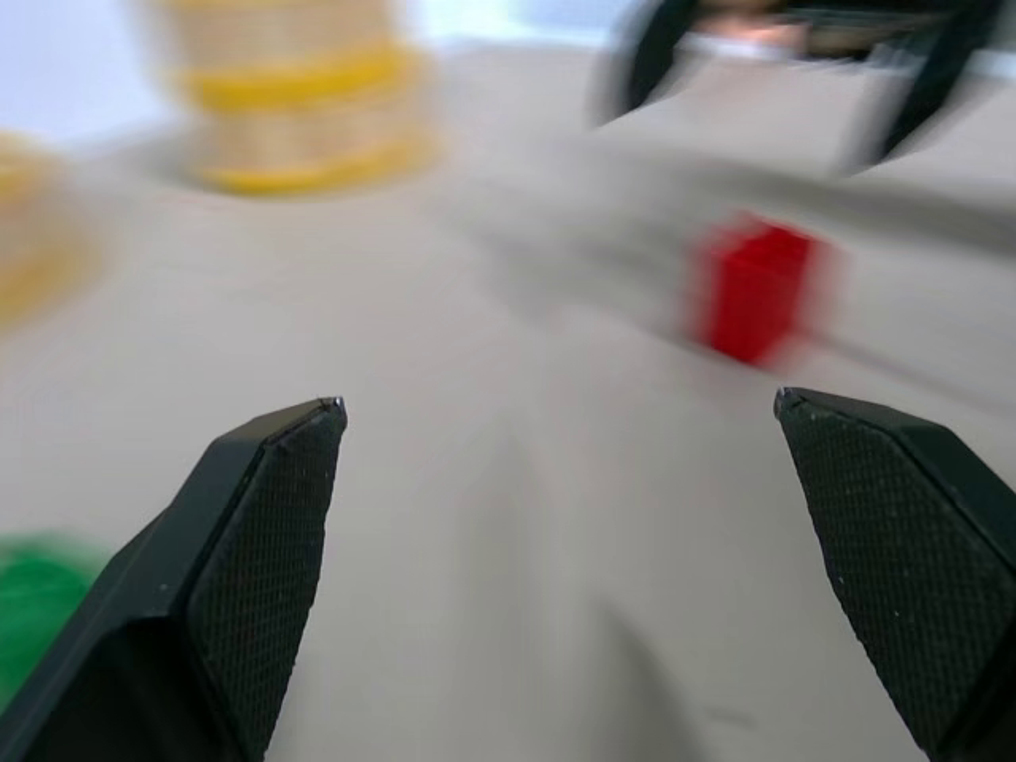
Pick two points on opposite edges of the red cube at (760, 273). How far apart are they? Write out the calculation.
True size ≈ 4.9 cm
Edge pixels: (732, 358), (777, 224)
Size in the image = sqrt((777 - 732)^2 + (358 - 224)^2) = 141 px
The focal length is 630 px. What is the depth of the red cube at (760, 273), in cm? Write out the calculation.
Depth = focal length * true size / size in the image = 630 * 4.9 / 141 = 21.9 cm
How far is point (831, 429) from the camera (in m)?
0.086
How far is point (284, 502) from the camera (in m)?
0.075
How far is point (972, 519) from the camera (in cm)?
6.2
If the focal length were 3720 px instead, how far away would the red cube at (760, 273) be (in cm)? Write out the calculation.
Depth = focal length * true size / size in the image = 3720 * 4.9 / 141 = 129.3 cm
